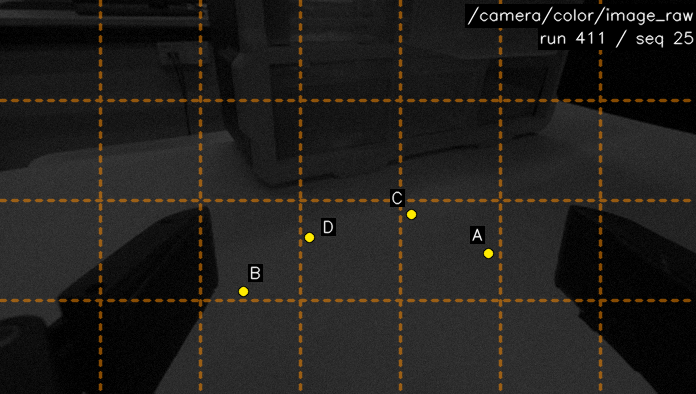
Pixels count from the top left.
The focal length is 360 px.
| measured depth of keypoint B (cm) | 21.5 |
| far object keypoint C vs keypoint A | keypoint C |
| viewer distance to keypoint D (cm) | 26.5 |
